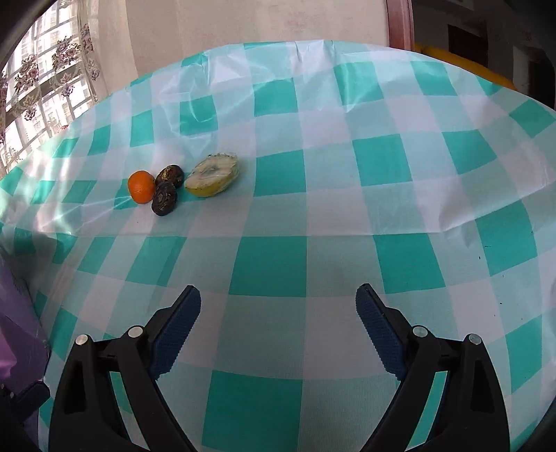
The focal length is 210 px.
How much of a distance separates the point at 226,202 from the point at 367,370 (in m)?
0.201

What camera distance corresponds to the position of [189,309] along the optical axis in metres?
0.093

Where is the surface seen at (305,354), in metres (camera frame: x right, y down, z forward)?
(0.016, 0.076, 0.114)

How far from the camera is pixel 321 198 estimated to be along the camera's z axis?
20.4cm

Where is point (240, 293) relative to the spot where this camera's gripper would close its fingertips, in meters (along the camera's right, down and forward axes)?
(-0.029, 0.010, 0.019)

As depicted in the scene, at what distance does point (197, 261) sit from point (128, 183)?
164mm

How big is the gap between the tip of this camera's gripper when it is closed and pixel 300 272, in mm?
30

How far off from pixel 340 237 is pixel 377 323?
99 mm

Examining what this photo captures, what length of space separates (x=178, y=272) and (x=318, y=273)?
11.6 centimetres

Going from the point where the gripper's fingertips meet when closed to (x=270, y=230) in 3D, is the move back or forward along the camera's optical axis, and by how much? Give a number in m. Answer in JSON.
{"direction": "forward", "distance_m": 0.058}

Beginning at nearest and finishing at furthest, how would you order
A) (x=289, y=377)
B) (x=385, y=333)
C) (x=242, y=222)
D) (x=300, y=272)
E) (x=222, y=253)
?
(x=385, y=333) < (x=289, y=377) < (x=300, y=272) < (x=222, y=253) < (x=242, y=222)

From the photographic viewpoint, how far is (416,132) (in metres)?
0.184

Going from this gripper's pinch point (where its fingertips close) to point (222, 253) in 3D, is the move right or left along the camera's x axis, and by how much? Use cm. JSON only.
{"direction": "left", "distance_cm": 4.9}

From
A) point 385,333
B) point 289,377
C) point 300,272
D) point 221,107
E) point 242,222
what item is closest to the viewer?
point 385,333

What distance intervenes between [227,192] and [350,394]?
0.223 meters

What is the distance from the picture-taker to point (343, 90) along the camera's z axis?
0.216 m

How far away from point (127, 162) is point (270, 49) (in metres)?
0.276

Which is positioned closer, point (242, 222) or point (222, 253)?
point (222, 253)

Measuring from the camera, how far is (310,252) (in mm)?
167

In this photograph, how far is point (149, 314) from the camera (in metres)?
0.139

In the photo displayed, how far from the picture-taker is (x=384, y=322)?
0.244ft

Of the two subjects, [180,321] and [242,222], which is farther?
[242,222]

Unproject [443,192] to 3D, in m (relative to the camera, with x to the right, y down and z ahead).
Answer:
(0.166, -0.038, 0.168)

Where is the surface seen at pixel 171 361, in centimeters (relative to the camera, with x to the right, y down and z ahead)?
(-4.4, 5.4, 6.7)

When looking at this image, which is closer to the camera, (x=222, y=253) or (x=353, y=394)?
(x=353, y=394)

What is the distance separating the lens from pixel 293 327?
0.128 metres

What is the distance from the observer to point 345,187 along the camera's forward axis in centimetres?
20.6
